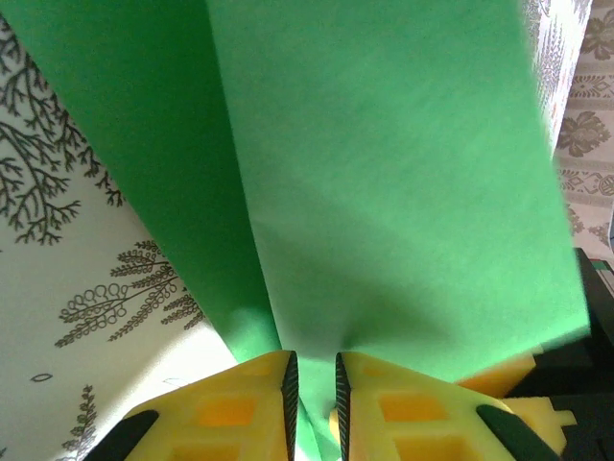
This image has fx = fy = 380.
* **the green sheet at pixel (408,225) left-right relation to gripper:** right
